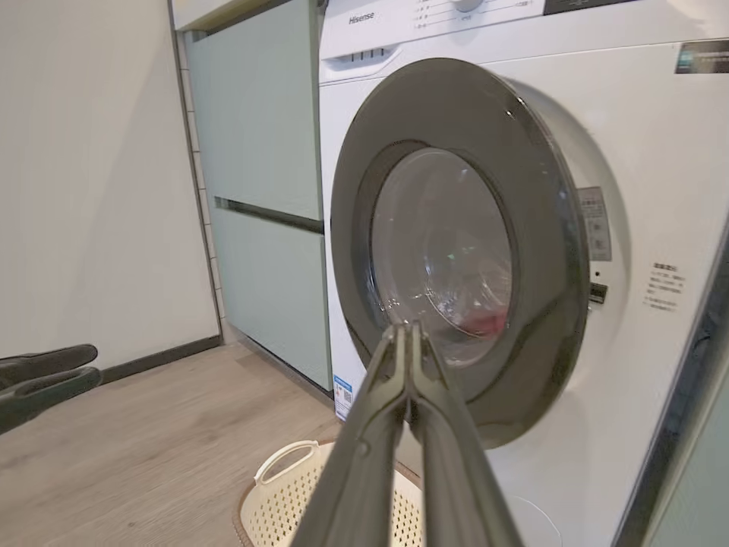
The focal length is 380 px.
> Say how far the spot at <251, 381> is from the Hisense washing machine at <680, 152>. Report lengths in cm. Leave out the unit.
109.6
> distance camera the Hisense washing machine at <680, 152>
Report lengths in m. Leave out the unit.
0.301
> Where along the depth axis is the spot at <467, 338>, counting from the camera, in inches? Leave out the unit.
21.4
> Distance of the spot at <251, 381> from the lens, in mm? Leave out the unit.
1109
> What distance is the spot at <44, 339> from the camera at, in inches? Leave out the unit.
40.1
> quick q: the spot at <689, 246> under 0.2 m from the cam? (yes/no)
no
